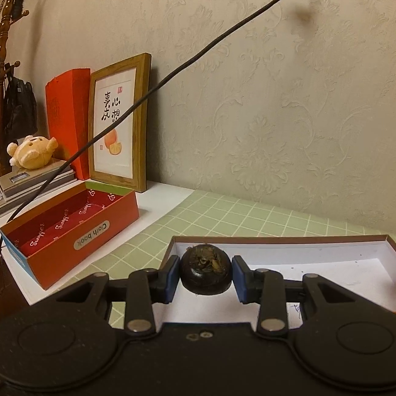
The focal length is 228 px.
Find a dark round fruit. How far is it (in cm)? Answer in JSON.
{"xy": [206, 270], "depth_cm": 13.8}
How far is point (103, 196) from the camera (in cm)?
46.1
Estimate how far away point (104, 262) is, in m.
0.314
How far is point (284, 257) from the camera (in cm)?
29.6
